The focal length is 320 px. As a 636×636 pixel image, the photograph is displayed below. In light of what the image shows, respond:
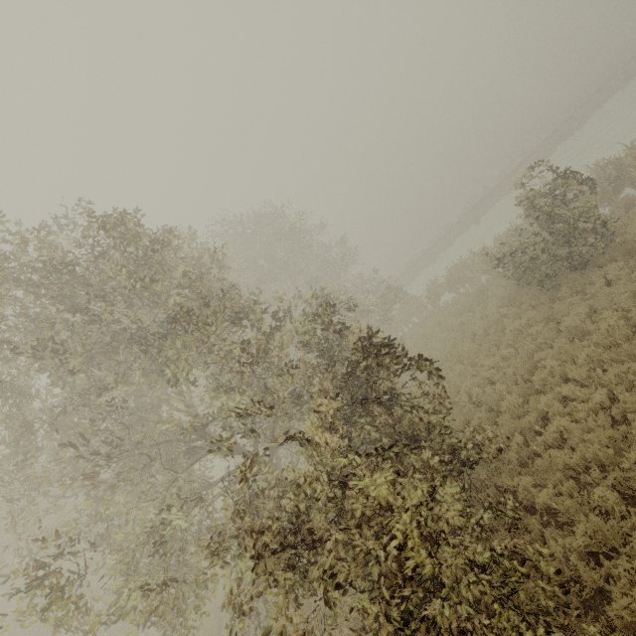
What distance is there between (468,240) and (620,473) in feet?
108

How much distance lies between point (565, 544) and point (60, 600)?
8510 millimetres

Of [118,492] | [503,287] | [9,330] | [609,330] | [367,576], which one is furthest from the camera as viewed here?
[503,287]

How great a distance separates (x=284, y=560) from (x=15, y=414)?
20.6 ft

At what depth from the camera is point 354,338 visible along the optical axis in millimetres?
8453

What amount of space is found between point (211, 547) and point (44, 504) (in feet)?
60.1

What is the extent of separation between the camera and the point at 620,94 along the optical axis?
30.7 meters

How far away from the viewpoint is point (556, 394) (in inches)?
349

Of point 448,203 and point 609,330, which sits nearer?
point 609,330

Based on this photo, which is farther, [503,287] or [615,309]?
[503,287]

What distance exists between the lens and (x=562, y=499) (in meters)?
6.64

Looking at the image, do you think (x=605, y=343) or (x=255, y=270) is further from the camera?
(x=255, y=270)

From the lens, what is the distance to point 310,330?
297 inches

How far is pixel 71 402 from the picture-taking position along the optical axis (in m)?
6.87

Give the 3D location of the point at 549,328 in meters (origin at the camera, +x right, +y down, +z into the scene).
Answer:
(8.13, 0.37, 11.20)

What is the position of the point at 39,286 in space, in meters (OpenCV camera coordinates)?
(-5.38, -0.60, 6.14)

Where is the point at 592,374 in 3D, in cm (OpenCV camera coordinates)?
(724, 148, 838)

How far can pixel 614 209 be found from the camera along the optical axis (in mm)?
13312

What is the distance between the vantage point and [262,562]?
401cm

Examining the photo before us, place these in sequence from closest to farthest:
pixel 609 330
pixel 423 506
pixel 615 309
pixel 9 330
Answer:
pixel 423 506 → pixel 9 330 → pixel 609 330 → pixel 615 309
